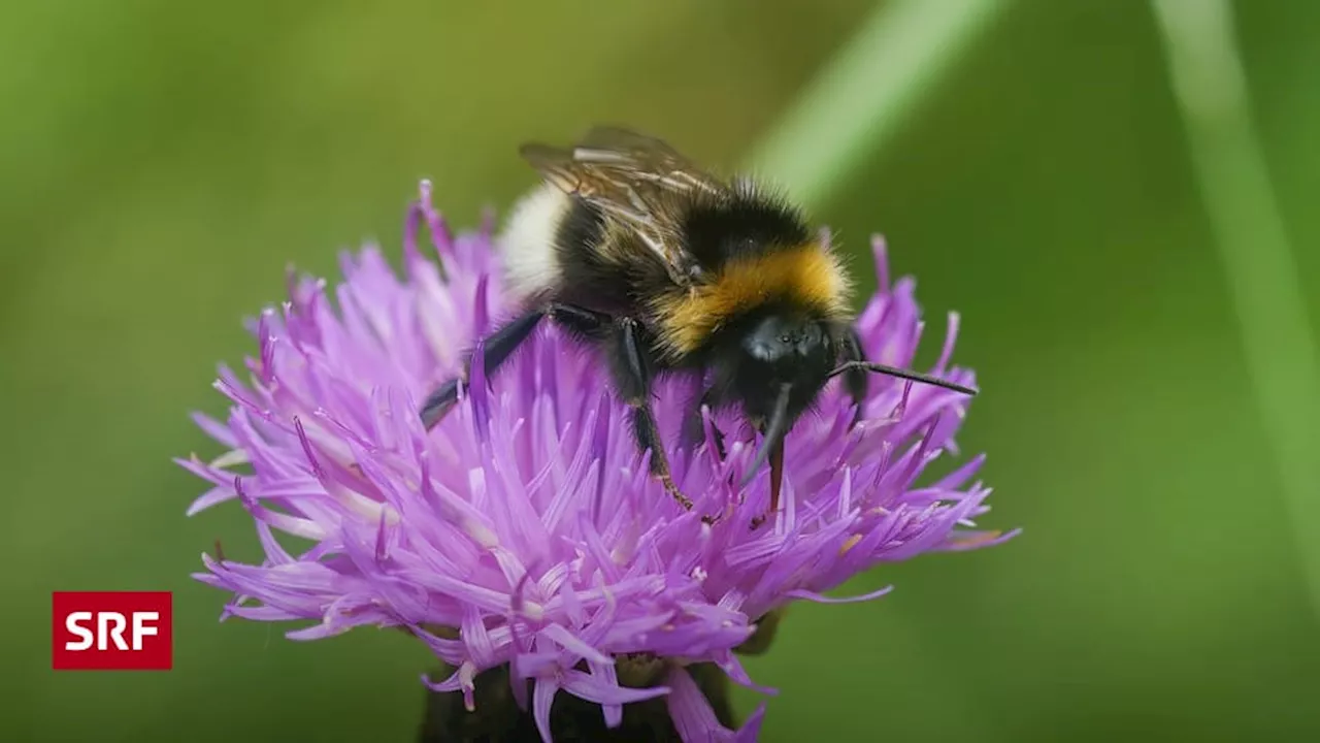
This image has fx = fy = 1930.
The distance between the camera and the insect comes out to 69 mm.
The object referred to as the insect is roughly 18 mm long.
